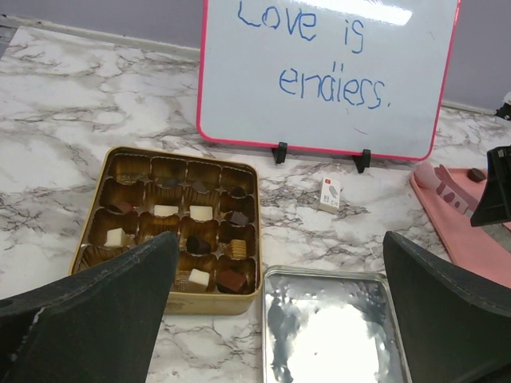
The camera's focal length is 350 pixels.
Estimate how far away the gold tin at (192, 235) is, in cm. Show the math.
Actual span ≈ 18.1 cm
Edge pixels: (86, 220), (260, 246)
Span in pixels = √((260 - 86)² + (246 - 220)²) = 176 px
Distance = focal length × actual span / span in pixels = 350 × 18.1 / 176 = 36.0 cm
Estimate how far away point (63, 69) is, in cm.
52.6
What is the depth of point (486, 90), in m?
0.883
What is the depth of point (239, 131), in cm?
51.7
